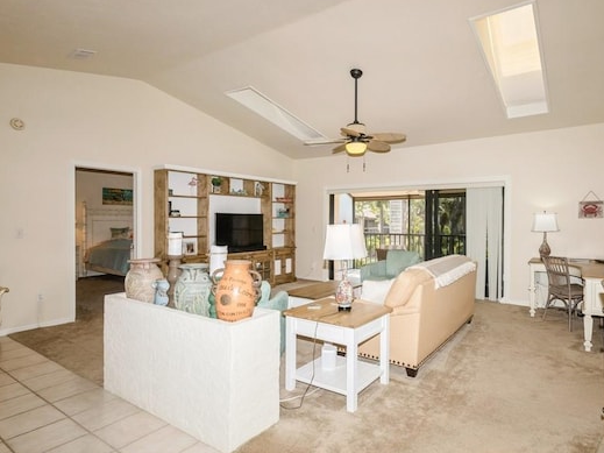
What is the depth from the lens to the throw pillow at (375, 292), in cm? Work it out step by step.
Edge pixels: (360, 298), (393, 279)
Physical size parallel to the image plane ≈ 35.5 cm
Size in the image = sqrt((393 - 360)^2 + (298 - 279)^2) = 38 px
Focal length ≈ 360 px
Distance from the camera = focal length * physical size / size in the image = 360 * 35.5 / 38 = 336.3 cm
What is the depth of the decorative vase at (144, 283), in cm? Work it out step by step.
Edge pixels: (144, 258), (144, 302)
Physical size parallel to the image plane ≈ 32.4 cm
Size in the image = 302 - 258 = 44 px
Distance from the camera = focal length * physical size / size in the image = 360 * 32.4 / 44 = 265.1 cm
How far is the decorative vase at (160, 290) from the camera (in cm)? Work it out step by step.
Edge pixels: (162, 278), (161, 306)
Physical size parallel to the image plane ≈ 19.4 cm
Size in the image = sqrt((162 - 161)^2 + (306 - 278)^2) = 28 px
Distance from the camera = focal length * physical size / size in the image = 360 * 19.4 / 28 = 249.4 cm
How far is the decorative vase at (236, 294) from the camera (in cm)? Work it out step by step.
Edge pixels: (235, 259), (235, 322)
Physical size parallel to the image plane ≈ 36.8 cm
Size in the image = 322 - 259 = 63 px
Distance from the camera = focal length * physical size / size in the image = 360 * 36.8 / 63 = 210.3 cm
